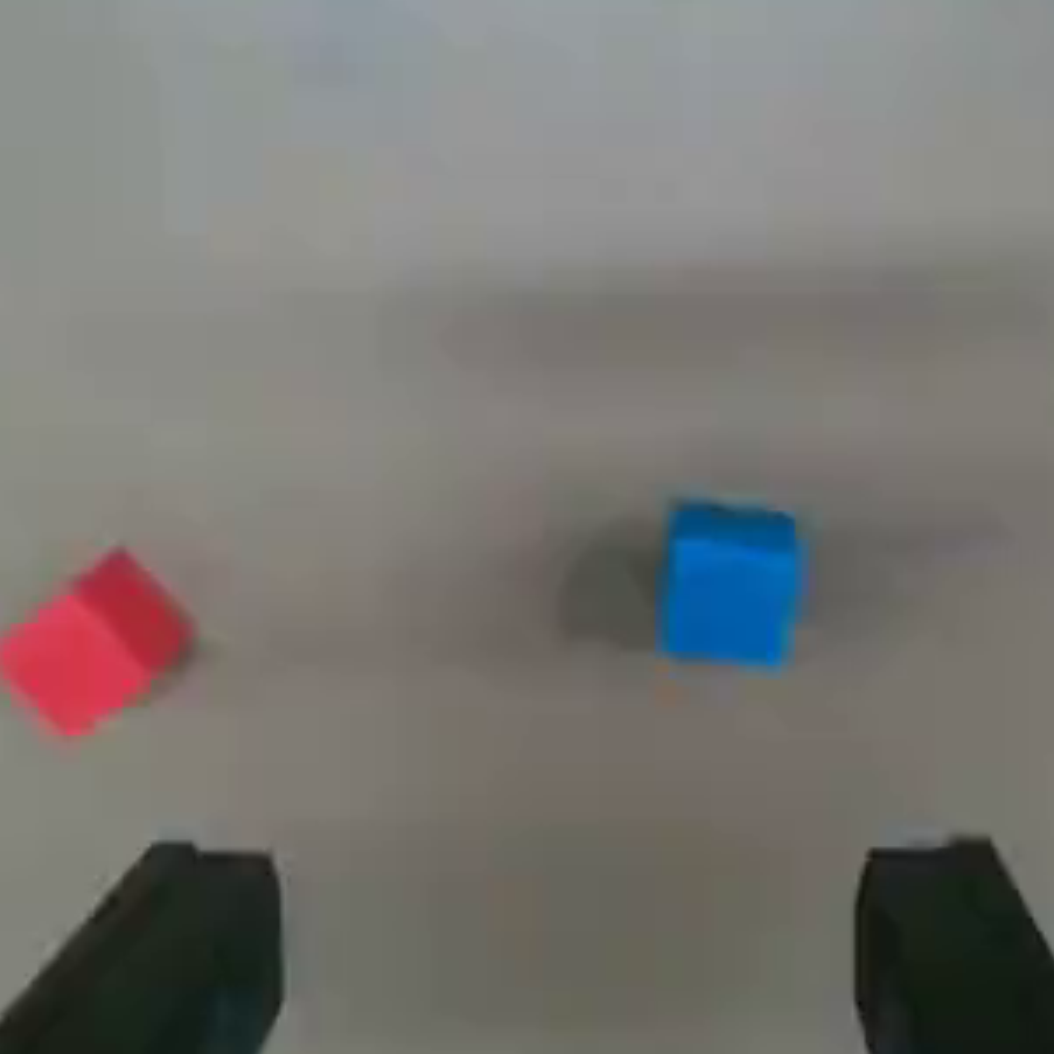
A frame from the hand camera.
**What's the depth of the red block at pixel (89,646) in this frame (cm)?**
37.5

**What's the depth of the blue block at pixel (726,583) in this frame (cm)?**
37.4

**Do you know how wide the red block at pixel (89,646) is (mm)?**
51

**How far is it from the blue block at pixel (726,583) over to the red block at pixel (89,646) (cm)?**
17.8

